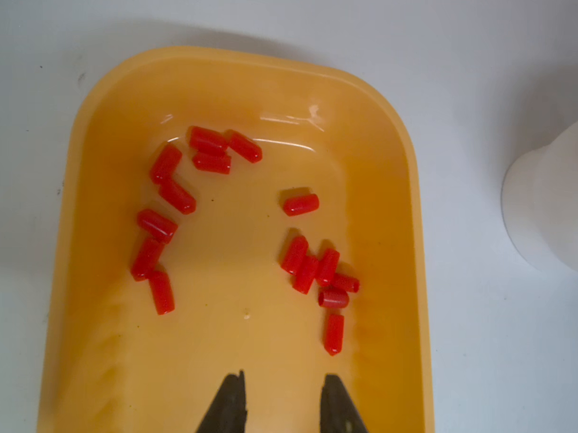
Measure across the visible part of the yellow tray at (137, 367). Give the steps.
True size ≈ 16.7 cm
Edge pixels: (54, 272), (423, 272)
Apparent size = 423 − 54 = 369 px
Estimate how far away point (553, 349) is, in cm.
25.0
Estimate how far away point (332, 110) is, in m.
0.191
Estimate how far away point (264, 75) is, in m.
0.164
